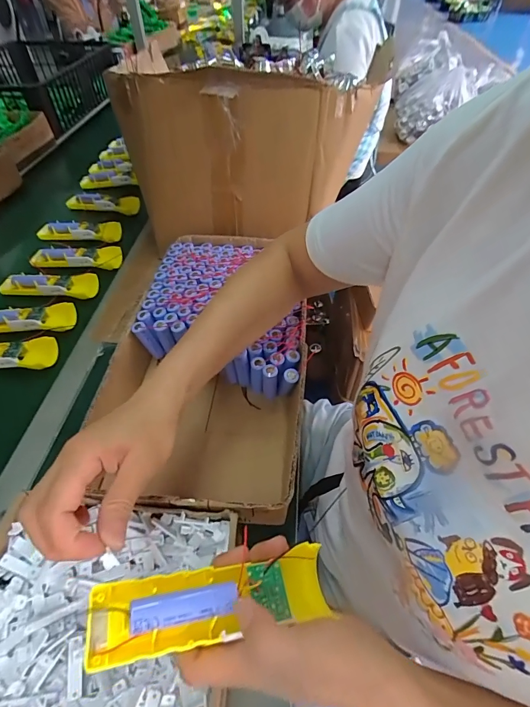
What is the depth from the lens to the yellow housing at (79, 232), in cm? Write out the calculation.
Edge pixels: (37, 231), (122, 232)
Physical size across the line of sight: about 16.4 cm
Size in pixels = sqrt((122 - 37)^2 + (232 - 231)^2) = 85 px
Focal length: about 370 px
Distance from the camera = focal length * physical size / size in pixels = 370 * 16.4 / 85 = 71.4 cm
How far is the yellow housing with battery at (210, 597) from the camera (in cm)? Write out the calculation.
Edge pixels: (86, 632), (319, 579)
Physical size across the line of sight: about 15.7 cm
Size in pixels = sqrt((319 - 86)^2 + (632 - 579)^2) = 239 px
Distance from the camera = focal length * physical size / size in pixels = 370 * 15.7 / 239 = 24.3 cm
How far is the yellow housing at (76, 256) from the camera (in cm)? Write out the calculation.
Edge pixels: (30, 258), (123, 258)
Physical size across the line of sight: about 16.7 cm
Size in pixels = 123 - 30 = 93 px
Distance from the camera = focal length * physical size / size in pixels = 370 * 16.7 / 93 = 66.4 cm
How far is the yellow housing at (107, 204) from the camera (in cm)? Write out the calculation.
Edge pixels: (66, 201), (140, 207)
Physical size across the line of sight: about 16.0 cm
Size in pixels = sqrt((140 - 66)^2 + (207 - 201)^2) = 74 px
Distance from the camera = focal length * physical size / size in pixels = 370 * 16.0 / 74 = 80.0 cm
